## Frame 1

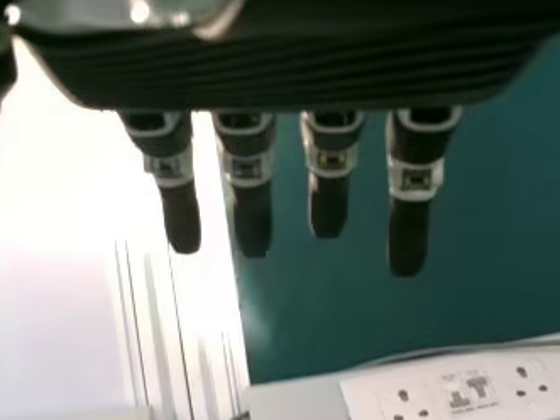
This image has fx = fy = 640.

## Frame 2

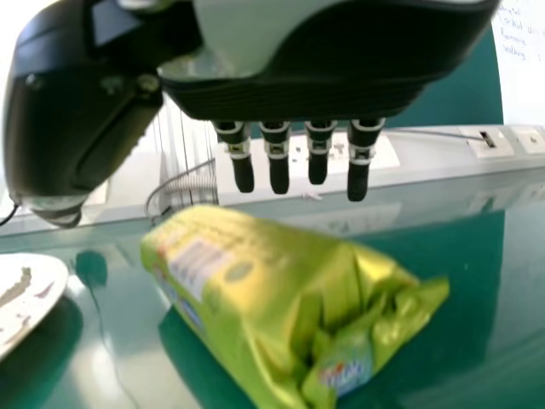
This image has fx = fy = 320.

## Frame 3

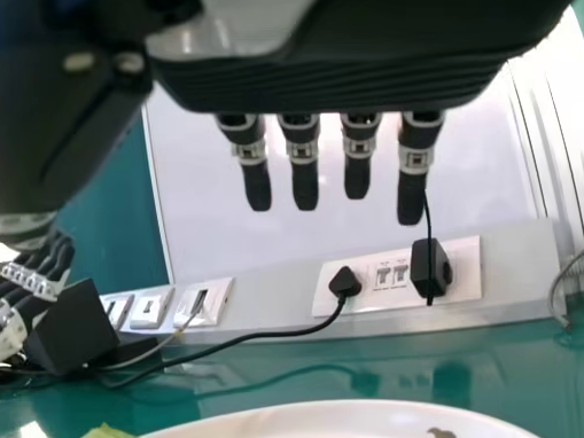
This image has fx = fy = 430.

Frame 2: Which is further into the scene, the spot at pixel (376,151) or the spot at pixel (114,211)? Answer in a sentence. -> When the spot at pixel (376,151) and the spot at pixel (114,211) are compared by camera distance, the farther is the spot at pixel (376,151).
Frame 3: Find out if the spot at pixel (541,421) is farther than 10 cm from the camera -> Yes
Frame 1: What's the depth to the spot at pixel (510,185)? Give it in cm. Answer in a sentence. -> The depth at the spot at pixel (510,185) is 62.6 cm.
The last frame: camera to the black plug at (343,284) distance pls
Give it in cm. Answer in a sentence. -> From where the picture was taken, the black plug at (343,284) is about 53.0 cm away.
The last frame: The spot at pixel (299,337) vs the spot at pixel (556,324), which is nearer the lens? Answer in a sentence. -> Comparing the spot at pixel (299,337) and the spot at pixel (556,324), the smaller distance from the camera belongs to the spot at pixel (556,324).
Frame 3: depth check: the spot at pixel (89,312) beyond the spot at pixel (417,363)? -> Yes
